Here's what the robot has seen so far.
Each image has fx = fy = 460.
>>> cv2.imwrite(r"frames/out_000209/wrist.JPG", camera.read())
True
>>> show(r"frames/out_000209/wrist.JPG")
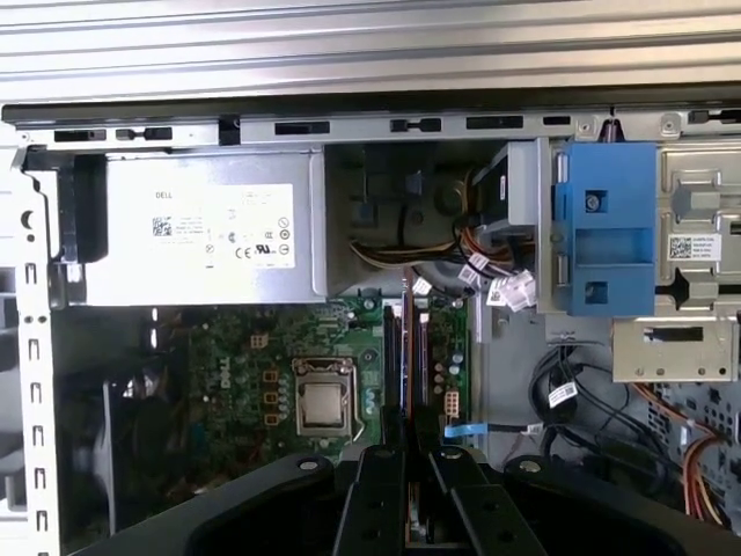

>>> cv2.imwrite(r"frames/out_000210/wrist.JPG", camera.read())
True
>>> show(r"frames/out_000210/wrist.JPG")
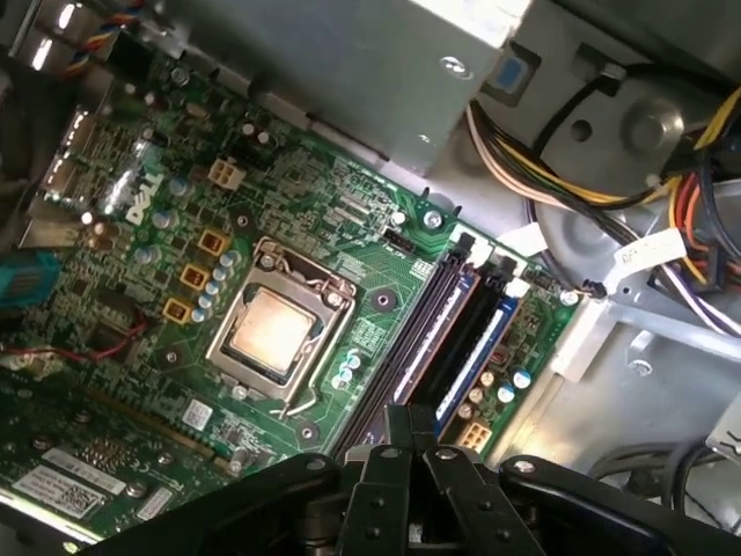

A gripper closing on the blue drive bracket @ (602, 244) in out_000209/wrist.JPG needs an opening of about 47 mm.
